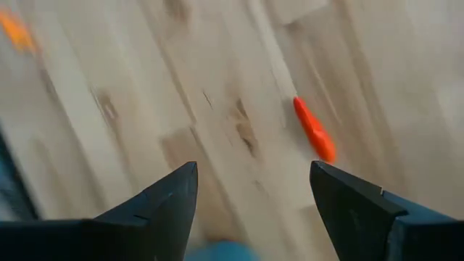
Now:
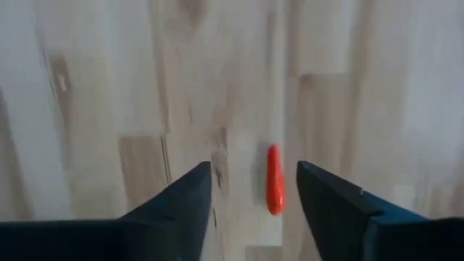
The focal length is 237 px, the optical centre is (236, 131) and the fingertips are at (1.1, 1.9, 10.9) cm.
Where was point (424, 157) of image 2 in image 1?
out of view
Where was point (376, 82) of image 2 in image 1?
out of view
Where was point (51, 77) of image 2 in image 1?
[102, 110]
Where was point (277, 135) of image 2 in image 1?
[288, 89]
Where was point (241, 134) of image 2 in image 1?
[255, 100]
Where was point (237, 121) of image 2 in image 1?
[248, 90]
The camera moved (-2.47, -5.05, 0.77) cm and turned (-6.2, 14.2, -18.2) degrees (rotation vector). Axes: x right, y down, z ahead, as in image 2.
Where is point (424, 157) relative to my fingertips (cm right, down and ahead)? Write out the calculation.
Match in image 1: out of view, so can't triangulate
Depth: about 17.9 cm
Right of the camera: about 14.4 cm
Down from the camera: about 2.0 cm
From the fingertips = (right, down, depth) - fingertips = (14.4, 2.0, 17.9) - (1.1, 1.9, 10.9) = (13.3, 0.1, 7.0) cm
Between the fingers? no
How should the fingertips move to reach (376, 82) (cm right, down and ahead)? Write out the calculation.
Match in image 1: out of view, so can't triangulate
Depth: about 16.9 cm
Right of the camera = (x - centre x) * depth / focal length = (376 - 236) * 16.9 / 237 = 10.0 cm
Down from the camera = (y - centre y) * depth / focal length = (82 - 131) * 16.9 / 237 = -3.5 cm
From the fingertips = (right, down, depth) - fingertips = (10.0, -3.5, 16.9) - (1.1, 1.9, 10.9) = (8.9, -5.4, 6.0) cm
Between the fingers? no
